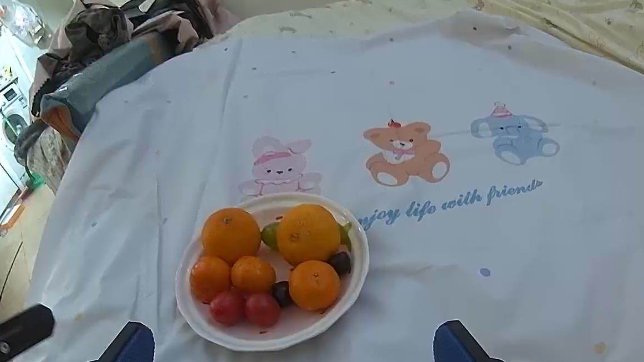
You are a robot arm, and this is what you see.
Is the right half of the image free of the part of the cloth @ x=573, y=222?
no
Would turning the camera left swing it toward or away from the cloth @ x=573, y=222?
away from
